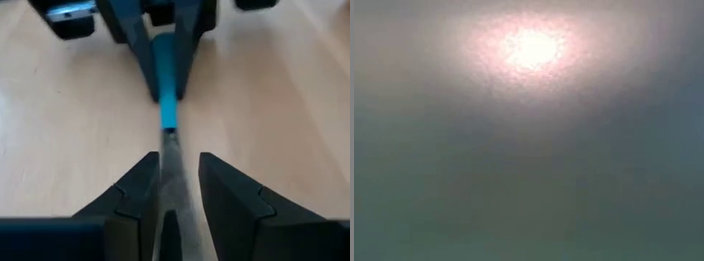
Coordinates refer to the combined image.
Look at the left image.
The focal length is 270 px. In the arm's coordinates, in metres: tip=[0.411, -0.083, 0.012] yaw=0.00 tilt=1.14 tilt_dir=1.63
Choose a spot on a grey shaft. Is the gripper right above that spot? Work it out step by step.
Grey shaft: pixel (170, 157)
Spot straight below the gripper: (185, 196)
Offset right in the picture ≈ -0.007 m
Offset up in the picture ≈ 0.023 m
Picture right, in the arm's axes = (cos(yaw), sin(yaw)) = (cos(0.00), sin(0.00)) = (1.000, 0.000)
Picture up, in the arm's axes = (-sin(yaw), cos(yaw)) = (0.000, 1.000)
Move = offset right * picture right + offset up * picture up = -0.007 * (1.000, 0.000) + 0.023 * (0.000, 1.000) = (-0.007, 0.023) m
New position = tip + move = (0.411, -0.083) + (-0.007, 0.023) = (0.404, -0.060) m
Distance to move = sqrt((-0.007)^2 + 0.023^2) = 0.024 m
Lined up (within 0.02 m)? 0.024 >= 0.02, so no
